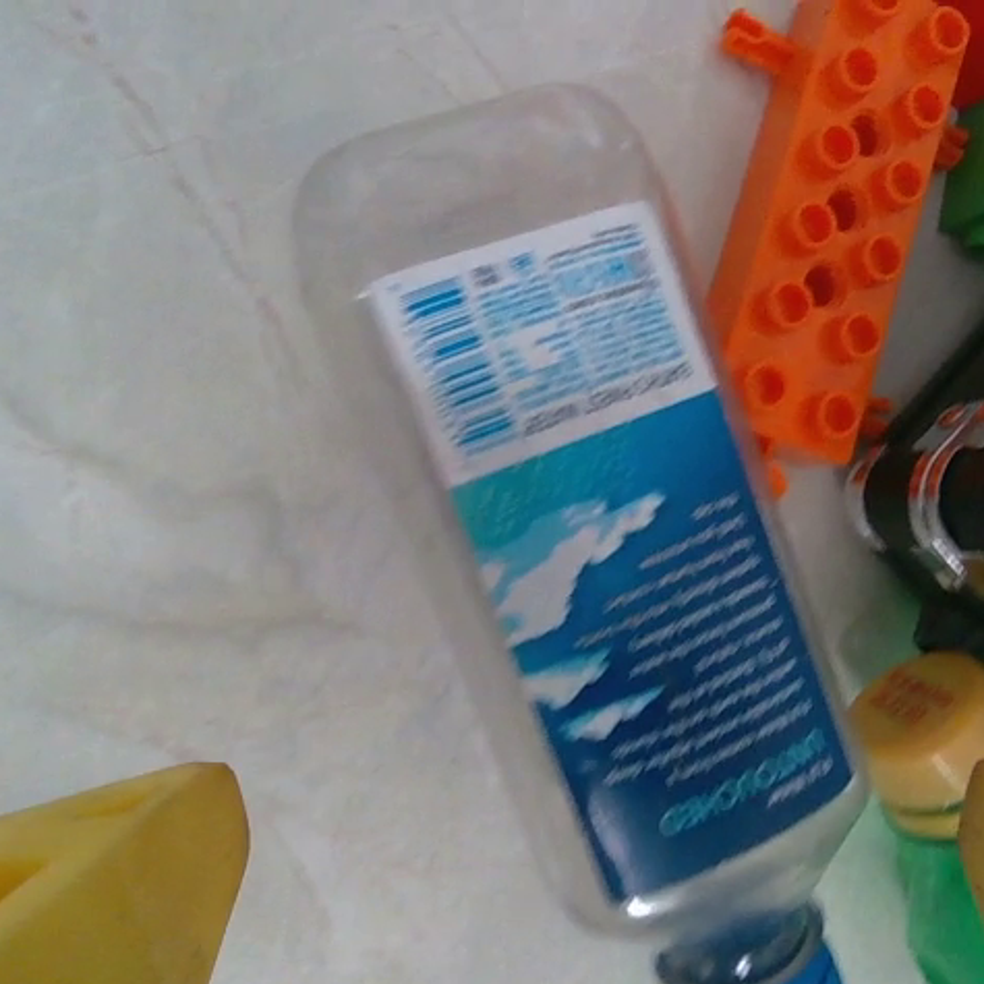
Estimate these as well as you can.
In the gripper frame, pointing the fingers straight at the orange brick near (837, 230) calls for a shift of 4.6 centimetres to the right and 5.0 centimetres up.
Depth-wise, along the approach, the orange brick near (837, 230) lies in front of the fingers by 9.5 centimetres.
